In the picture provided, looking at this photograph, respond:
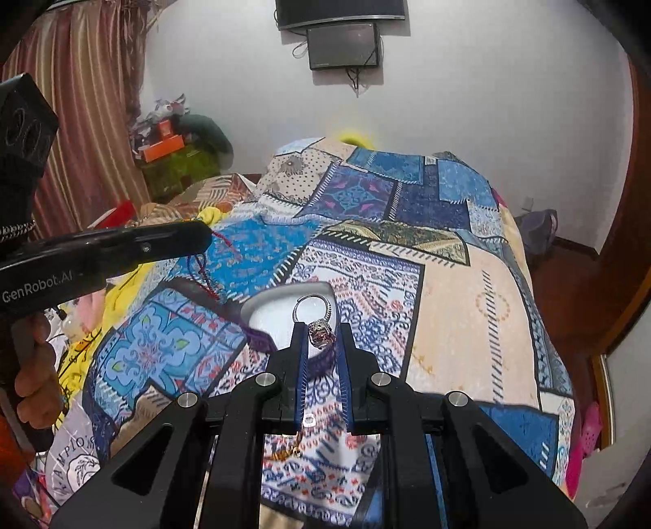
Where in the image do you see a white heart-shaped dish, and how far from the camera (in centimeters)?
(277, 313), 24.9 centimeters

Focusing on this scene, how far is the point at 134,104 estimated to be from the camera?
134.8 centimetres

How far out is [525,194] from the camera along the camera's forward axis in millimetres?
1163

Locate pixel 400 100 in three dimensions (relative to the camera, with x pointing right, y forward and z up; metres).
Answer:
(0.476, 1.137, 0.955)

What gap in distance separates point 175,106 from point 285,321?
6.373ft

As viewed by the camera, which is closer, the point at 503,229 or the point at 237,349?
the point at 237,349

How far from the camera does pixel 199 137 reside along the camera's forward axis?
145.3 cm

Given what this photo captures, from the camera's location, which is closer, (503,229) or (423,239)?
(423,239)

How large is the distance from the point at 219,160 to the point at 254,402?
204.0 centimetres

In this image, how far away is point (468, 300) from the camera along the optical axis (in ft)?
0.930

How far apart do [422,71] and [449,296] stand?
137.7cm

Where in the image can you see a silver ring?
[321, 331]

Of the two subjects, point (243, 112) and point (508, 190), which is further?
point (243, 112)

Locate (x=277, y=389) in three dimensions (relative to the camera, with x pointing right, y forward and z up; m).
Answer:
(-0.013, 0.074, -0.039)

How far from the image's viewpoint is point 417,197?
642 mm

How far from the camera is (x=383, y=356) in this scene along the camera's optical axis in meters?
0.229

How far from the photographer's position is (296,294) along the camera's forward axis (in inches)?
10.34

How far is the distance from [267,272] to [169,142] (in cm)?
151.3

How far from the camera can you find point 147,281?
0.416 metres
